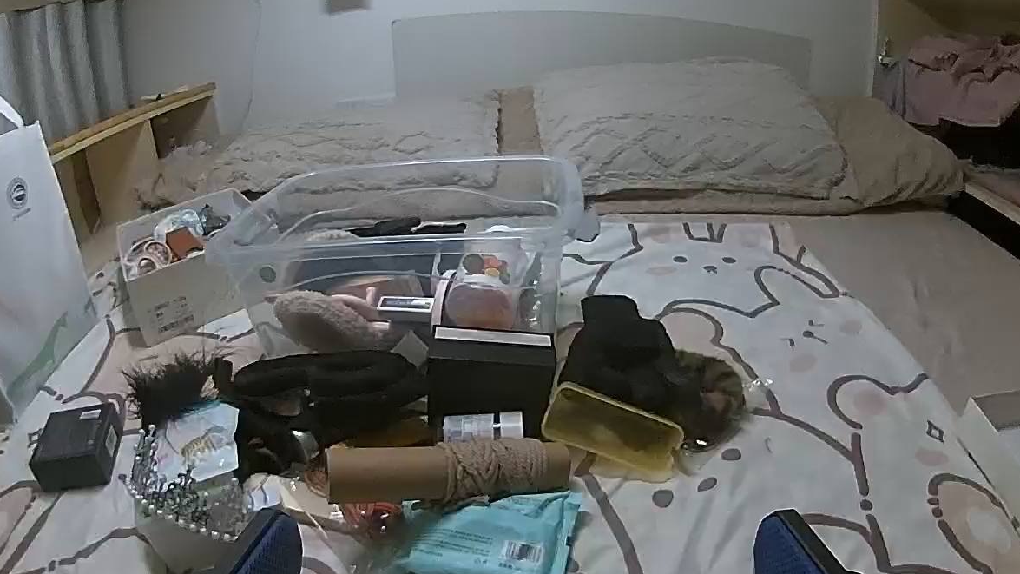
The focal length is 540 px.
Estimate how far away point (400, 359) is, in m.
0.48
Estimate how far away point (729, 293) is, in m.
0.74
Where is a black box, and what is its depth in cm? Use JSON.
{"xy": [75, 447], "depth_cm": 42.0}
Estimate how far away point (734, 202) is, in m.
1.01
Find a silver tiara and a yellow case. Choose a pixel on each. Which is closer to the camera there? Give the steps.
Silver tiara: at (187, 501), depth ≈ 35.1 cm
Yellow case: at (613, 440), depth ≈ 46.0 cm
Compare the depths: 35.1 < 46.0
Answer: silver tiara
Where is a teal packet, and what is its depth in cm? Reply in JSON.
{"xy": [500, 539], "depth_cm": 38.3}
